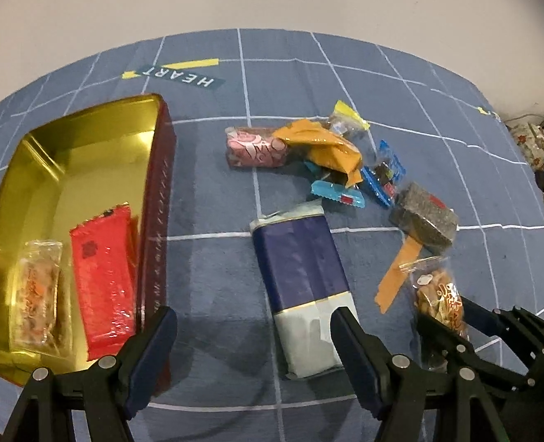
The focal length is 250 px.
camera range gap the spot at pixel [381, 68] over the spot at pixel [443, 294]:
16.4 cm.
camera range gap the spot at pixel [226, 227] over the spot at pixel [310, 384]:
4.3 cm.
camera range gap the spot at pixel [267, 190] over the spot at pixel [307, 439]:
7.8 cm.
the spot at pixel [443, 294] → the spot at pixel [226, 227] length:
17.9 cm.
